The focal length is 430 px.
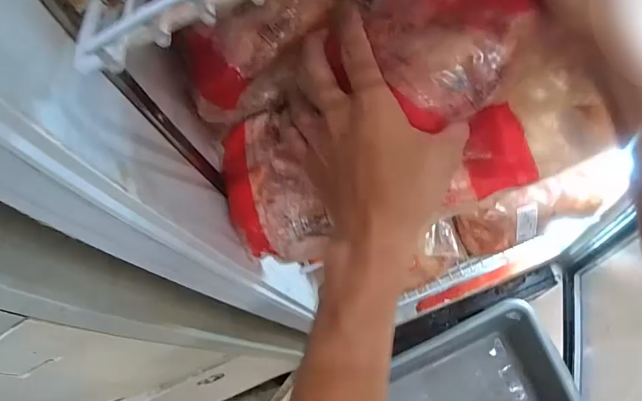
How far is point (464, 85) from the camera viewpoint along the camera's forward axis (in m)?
0.25

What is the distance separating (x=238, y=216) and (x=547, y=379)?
2.229ft

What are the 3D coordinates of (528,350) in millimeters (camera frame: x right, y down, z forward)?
(391, 282, 706)

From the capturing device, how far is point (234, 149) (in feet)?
1.12

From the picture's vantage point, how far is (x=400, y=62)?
0.842ft

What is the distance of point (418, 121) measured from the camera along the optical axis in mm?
259

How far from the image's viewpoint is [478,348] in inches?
28.79

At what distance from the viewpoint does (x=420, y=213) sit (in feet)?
0.80

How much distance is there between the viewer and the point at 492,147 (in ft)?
1.04

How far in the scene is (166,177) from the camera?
247mm

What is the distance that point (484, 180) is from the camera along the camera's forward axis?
1.014 feet

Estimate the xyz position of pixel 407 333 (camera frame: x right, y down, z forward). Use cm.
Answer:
(18.0, 28.3, 86.1)

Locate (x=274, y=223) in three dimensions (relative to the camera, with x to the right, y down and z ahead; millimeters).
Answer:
(-34, 16, 307)
